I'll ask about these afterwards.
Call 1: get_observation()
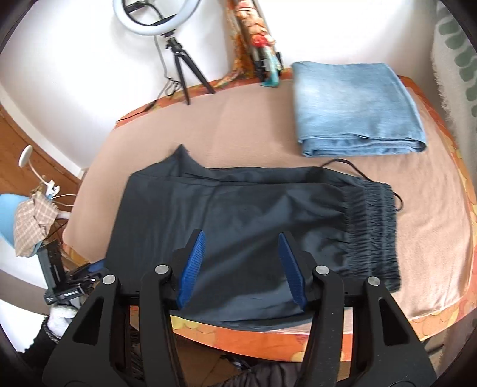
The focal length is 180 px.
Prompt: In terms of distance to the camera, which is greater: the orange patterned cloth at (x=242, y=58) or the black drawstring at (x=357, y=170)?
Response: orange patterned cloth

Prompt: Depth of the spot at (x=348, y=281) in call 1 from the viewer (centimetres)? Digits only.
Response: 6.8

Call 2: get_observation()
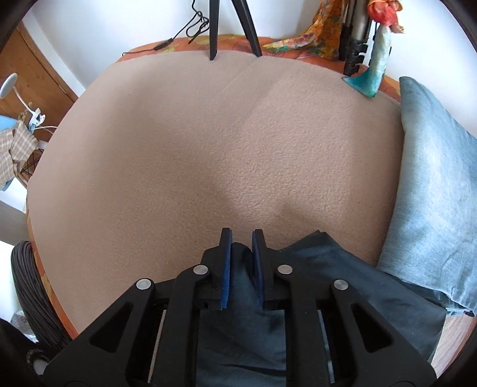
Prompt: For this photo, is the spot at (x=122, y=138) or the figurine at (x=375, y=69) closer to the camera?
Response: figurine at (x=375, y=69)

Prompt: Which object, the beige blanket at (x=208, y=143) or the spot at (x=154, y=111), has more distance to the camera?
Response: spot at (x=154, y=111)

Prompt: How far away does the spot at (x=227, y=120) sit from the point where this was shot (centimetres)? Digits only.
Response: 19.7

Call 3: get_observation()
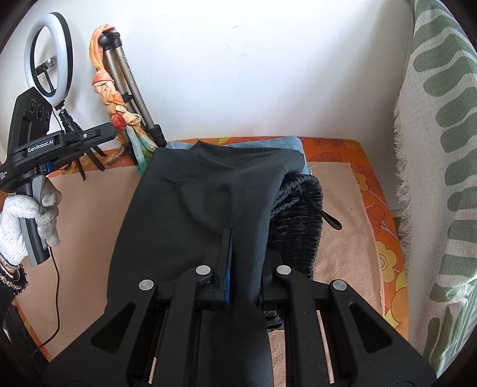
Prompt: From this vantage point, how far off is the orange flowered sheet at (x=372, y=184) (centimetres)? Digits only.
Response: 28.1

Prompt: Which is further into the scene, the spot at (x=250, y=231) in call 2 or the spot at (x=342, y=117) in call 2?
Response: spot at (x=342, y=117) in call 2

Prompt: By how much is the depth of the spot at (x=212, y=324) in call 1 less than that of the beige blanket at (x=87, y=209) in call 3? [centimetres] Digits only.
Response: 11.5

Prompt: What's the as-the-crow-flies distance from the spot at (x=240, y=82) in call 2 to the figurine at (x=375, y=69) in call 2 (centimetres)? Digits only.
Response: 18.7

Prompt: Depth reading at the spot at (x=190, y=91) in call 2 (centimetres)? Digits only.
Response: 22.9

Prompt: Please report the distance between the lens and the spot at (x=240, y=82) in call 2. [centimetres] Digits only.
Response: 21.9

